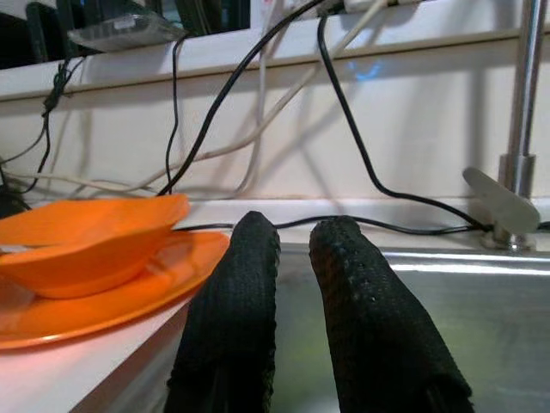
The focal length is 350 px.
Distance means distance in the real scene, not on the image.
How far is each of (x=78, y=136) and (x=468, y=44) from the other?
1.731 feet

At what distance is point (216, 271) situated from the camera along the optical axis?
7.5 cm

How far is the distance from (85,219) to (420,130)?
38.7 cm

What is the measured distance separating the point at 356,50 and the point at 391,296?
35.7 centimetres

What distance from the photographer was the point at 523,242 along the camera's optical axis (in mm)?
313

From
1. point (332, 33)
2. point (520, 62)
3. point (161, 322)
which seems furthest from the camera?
point (332, 33)

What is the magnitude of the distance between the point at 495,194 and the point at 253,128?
27.3 centimetres

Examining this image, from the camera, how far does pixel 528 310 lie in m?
0.30

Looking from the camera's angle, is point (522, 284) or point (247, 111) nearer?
point (522, 284)

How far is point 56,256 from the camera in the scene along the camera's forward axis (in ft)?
0.75

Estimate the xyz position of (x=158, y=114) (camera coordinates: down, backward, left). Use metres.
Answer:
(-0.122, -0.470, 0.158)

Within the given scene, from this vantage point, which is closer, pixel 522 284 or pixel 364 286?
pixel 364 286

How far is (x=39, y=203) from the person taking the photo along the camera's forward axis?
0.55 metres

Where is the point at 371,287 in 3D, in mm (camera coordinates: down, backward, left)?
(16, -67, -19)

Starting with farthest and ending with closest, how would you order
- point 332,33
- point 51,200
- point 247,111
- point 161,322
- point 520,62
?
point 51,200, point 247,111, point 332,33, point 520,62, point 161,322

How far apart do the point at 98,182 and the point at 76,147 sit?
0.246 ft

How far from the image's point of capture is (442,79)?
0.37 meters

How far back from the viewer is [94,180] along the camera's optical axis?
51.1 cm

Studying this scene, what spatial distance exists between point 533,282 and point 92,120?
22.33 inches

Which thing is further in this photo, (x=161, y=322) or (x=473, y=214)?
(x=473, y=214)

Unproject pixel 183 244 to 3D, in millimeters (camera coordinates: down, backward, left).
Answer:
(46, -383, 101)

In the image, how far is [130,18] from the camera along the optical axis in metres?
0.39

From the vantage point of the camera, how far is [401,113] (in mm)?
386
